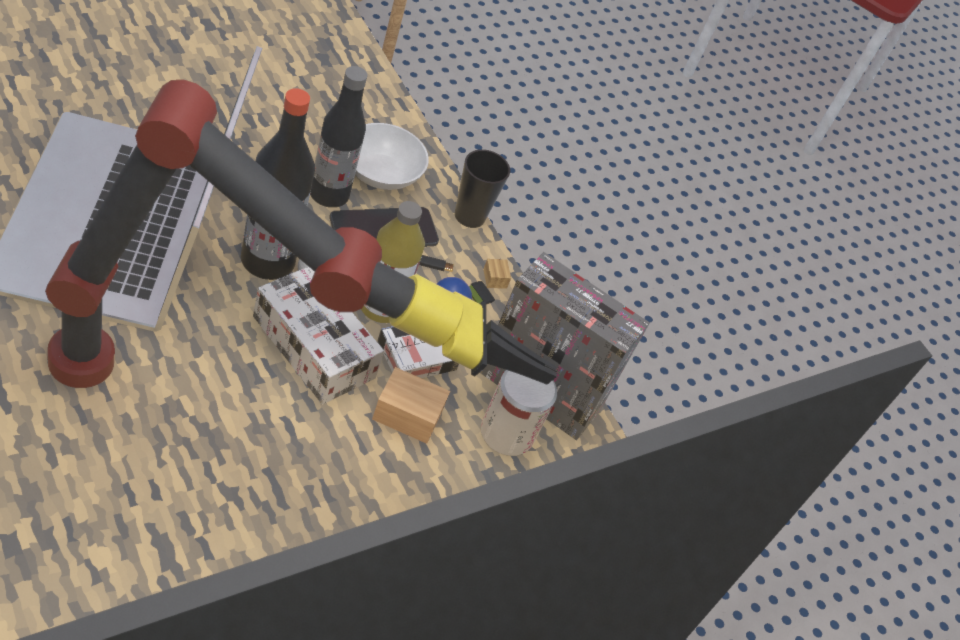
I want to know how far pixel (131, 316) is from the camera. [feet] Looks like 5.3 feet.
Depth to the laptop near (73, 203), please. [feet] 5.6 feet.
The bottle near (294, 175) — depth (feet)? 5.2 feet.
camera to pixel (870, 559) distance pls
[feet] Roughly 8.2 feet.
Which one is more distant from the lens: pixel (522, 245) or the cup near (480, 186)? It would be pixel (522, 245).
